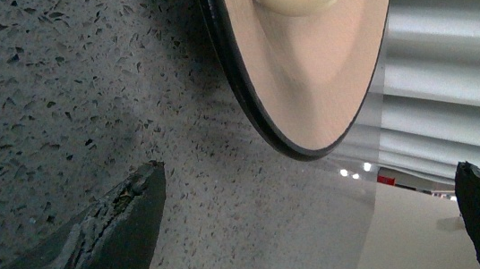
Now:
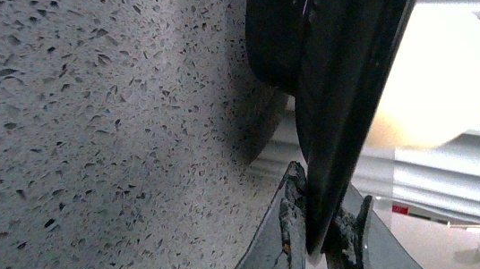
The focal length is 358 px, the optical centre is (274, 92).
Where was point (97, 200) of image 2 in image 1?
[123, 126]
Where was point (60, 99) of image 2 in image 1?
[95, 39]
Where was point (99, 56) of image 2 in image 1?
[123, 6]
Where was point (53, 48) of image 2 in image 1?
out of view
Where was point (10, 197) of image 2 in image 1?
[61, 114]
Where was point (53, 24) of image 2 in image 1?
out of view
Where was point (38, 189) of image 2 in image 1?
[81, 111]
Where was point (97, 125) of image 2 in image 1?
[122, 64]
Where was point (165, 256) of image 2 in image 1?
[175, 181]
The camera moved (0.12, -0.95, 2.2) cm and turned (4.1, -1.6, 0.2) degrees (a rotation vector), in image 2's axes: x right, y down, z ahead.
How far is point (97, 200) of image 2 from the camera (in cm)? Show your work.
Same point in image 1: (123, 126)
Lens distortion: small
With the camera's turn undone = (123, 126) rotated by (-4.1, 1.6, -0.2) degrees = (133, 152)
Parallax in y = 152 - 200 = -48 px
Pixels from centre = 152 - 92 = 60 px
Depth = (focal length × move down - pixels from centre × move ahead) / parallax = (358 × (-0.95) - 60 × 2.2) / (-48) = (-340.1 - 132) / (-48) = -472.1 / (-48) = 9.8 cm
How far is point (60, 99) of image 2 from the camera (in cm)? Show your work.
Same point in image 1: (95, 39)
Lens distortion: small
With the camera's turn undone = (95, 39) rotated by (-4.1, 1.6, -0.2) degrees = (109, 66)
Parallax in x = 109 - 60 = 49 px
Pixels from centre = 109 - 274 = -165 px
Depth = (focal length × move right - pixels from centre × move ahead) / parallax = (358 × 0.12 - (-165) × 2.2) / 49 = (42.96 - (-363)) / 49 = 405.96 / 49 = 8.3 cm
